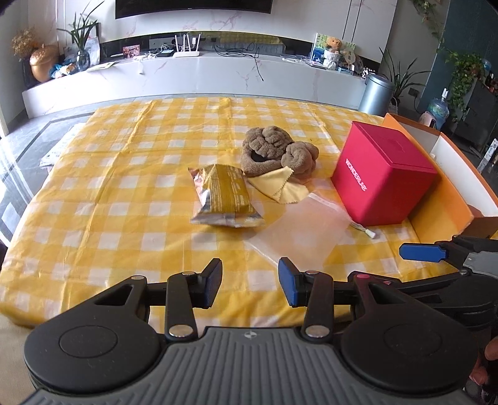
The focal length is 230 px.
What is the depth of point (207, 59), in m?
1.42
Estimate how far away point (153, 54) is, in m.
1.43
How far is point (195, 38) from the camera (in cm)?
143.7
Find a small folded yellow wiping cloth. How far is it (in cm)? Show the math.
Pixel: (280, 187)
Edges: (274, 170), (284, 204)
Span in pixels = √((284 − 274)² + (204 − 170)²) = 35 px
Physical span ≈ 5.7 cm
Distance from the camera = focal length × physical span / span in pixels = 230 × 5.7 / 35 = 37.5 cm
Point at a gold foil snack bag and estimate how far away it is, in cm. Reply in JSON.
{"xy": [224, 196], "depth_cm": 28.4}
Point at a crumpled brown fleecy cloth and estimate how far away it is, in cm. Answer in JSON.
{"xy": [274, 149], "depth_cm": 37.1}
